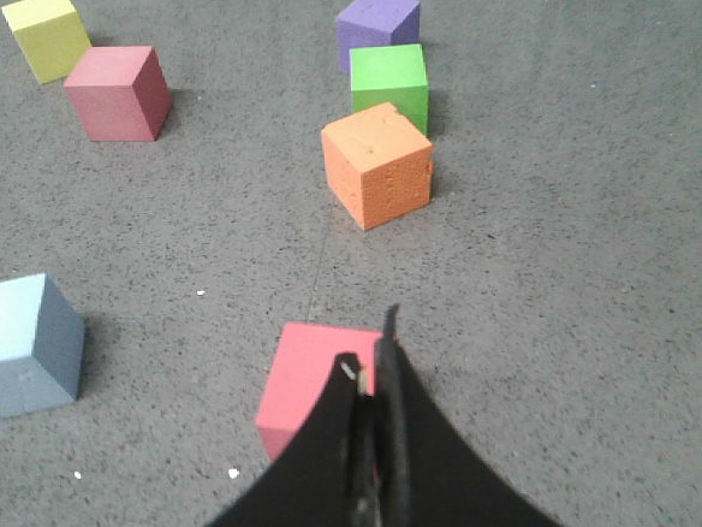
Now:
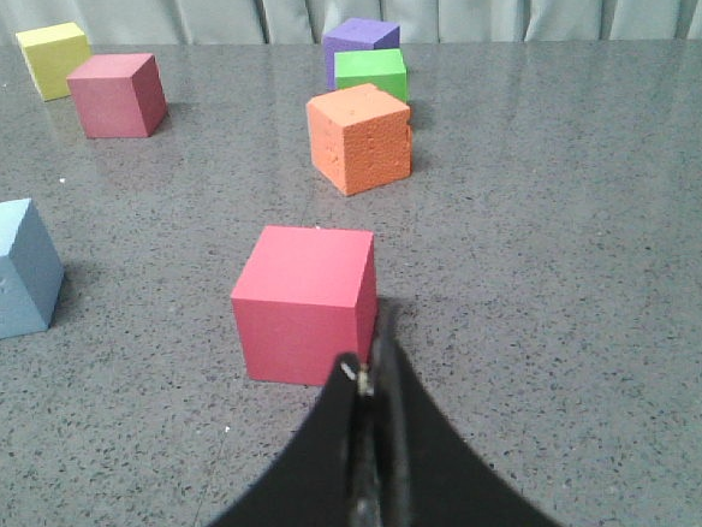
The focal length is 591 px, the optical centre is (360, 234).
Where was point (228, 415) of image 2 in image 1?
hidden
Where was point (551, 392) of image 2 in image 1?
[565, 493]
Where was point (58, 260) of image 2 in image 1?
[78, 322]
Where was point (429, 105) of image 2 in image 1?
[450, 97]
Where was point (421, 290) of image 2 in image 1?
[440, 361]
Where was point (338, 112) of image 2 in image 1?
[355, 149]
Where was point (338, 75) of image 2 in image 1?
[354, 86]
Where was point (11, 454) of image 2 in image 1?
out of view
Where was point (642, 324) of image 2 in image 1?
[659, 412]
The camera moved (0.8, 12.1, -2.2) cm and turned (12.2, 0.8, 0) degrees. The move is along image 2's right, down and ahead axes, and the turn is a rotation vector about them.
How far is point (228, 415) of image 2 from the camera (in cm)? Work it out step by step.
In image 1: hidden, so can't triangulate
Estimated depth ≈ 30.1 cm
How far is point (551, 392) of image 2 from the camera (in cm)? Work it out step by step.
In image 1: (565, 493)
Lens distortion: small
Without the rotation = (565, 493) rotated by (-12.2, -0.8, 0) degrees = (582, 659)
Parallax in y = 659 - 392 = 267 px
Pixels from centre = 659 - 234 = 425 px
Depth = (focal length · move down - pixels from centre · move ahead) / parallax = (591 · 12.1 - 425 · (-2.2)) / 267 = (7151.1 - (-935)) / 267 = 8086.1 / 267 = 30.3 cm
